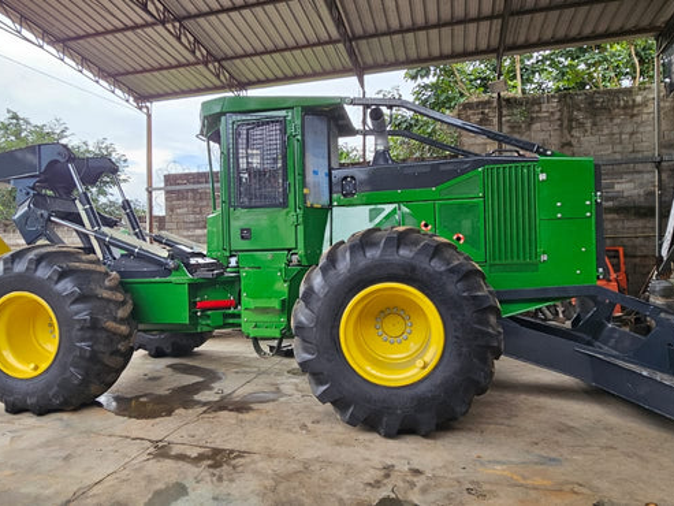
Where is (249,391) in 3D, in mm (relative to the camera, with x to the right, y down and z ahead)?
(-804, 1263, 3996)

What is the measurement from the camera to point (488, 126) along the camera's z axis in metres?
8.63

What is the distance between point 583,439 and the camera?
291cm

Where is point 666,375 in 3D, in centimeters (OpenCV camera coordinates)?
(231, 86, 321)

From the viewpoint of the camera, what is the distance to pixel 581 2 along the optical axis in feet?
23.4

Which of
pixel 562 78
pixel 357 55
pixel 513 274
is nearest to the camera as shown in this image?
pixel 513 274

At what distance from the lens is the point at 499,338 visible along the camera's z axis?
2849 mm

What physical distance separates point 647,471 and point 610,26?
7975 mm

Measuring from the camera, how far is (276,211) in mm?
3702

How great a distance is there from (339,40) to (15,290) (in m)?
6.78

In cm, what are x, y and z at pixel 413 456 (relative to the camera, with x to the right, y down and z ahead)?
(45, 121, 266)

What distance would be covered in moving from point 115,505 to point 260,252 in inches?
81.3

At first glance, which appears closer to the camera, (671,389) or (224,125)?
(671,389)

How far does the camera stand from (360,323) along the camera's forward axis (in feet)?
10.5

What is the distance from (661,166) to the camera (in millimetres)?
7860

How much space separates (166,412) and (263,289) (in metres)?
1.24

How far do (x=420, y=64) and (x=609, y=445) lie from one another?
25.6 ft

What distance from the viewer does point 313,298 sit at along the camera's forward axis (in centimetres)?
304

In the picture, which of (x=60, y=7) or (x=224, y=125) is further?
(x=60, y=7)

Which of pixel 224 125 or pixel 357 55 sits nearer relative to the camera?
pixel 224 125

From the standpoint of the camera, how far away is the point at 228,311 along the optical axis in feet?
12.9

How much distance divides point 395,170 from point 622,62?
1401cm

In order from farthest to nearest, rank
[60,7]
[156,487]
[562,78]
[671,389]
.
[562,78]
[60,7]
[671,389]
[156,487]
